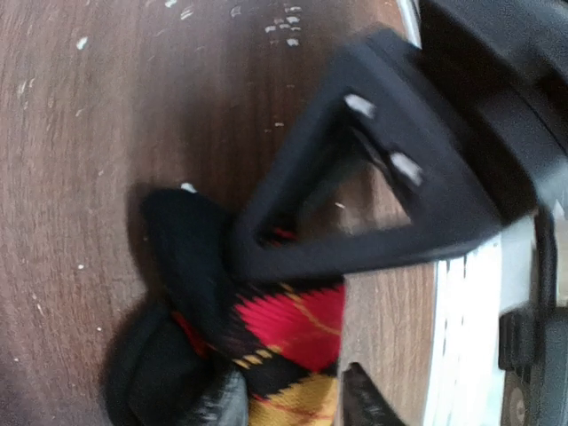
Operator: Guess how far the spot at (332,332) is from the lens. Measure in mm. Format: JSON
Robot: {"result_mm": 93}
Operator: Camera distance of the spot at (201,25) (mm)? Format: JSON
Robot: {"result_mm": 105}
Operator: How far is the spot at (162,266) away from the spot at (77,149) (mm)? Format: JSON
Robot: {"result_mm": 51}
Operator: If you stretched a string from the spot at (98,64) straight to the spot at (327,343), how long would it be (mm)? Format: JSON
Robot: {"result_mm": 128}
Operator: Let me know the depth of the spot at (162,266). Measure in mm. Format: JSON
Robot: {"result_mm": 91}
